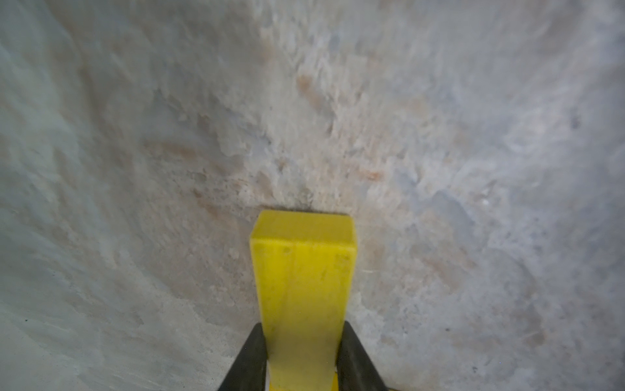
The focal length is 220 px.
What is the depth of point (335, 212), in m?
0.07
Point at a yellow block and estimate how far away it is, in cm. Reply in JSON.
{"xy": [302, 246], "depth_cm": 5.9}
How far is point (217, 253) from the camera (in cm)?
8.7
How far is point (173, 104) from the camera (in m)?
0.06
